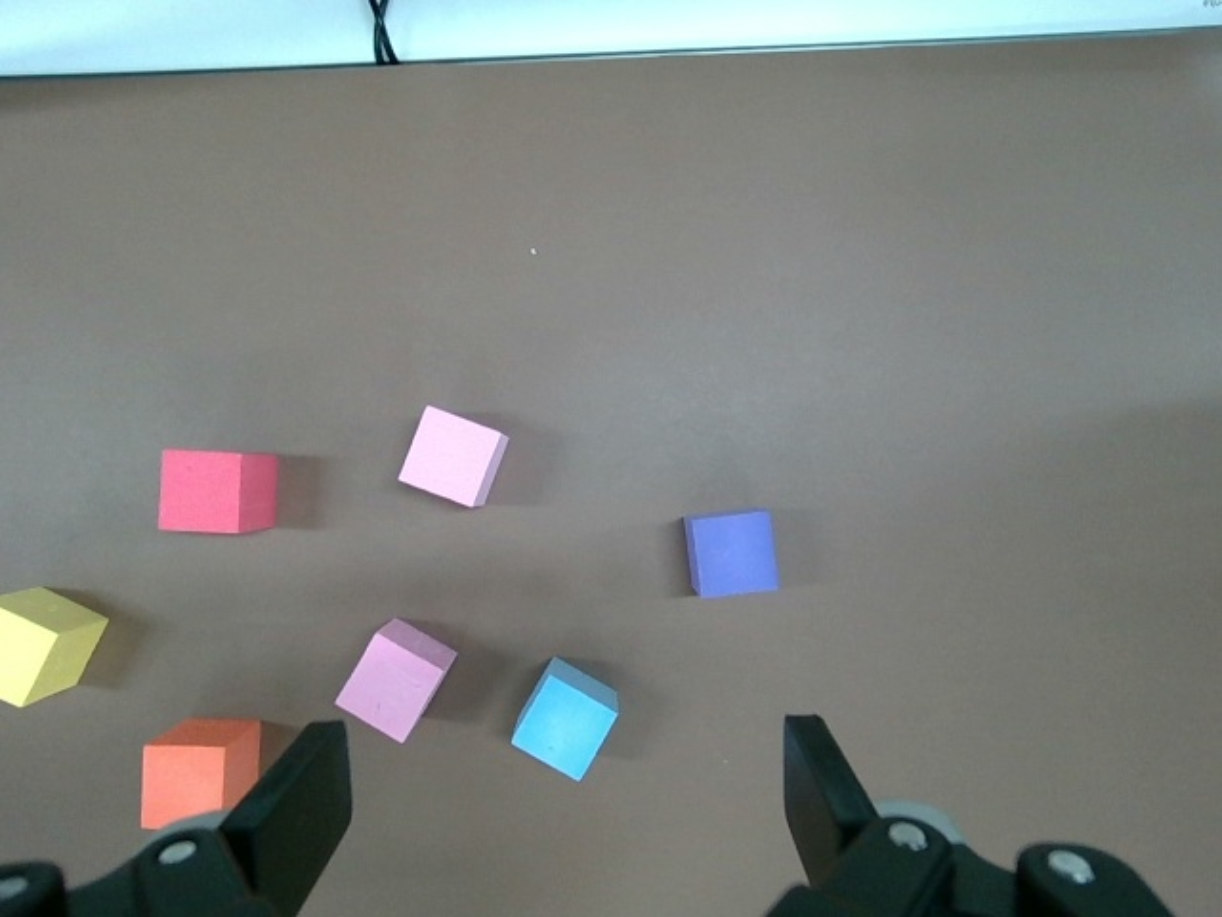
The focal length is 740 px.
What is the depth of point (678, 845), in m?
0.610
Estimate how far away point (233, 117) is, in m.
0.613
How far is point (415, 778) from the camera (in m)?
0.606
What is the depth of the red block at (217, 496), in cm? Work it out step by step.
Actual size ≈ 5.8 cm
Endpoints: (216, 531), (220, 453)
Size in the image = √((220 − 216)² + (531 − 453)²) = 78 px
Distance from the camera = focal length × actual size / size in the image = 740 × 5.8 / 78 = 55.0 cm
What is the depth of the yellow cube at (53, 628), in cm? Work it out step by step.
Actual size ≈ 7.8 cm
Endpoints: (53, 593), (53, 692)
Size in the image = 692 − 593 = 99 px
Distance from the camera = focal length × actual size / size in the image = 740 × 7.8 / 99 = 58.3 cm
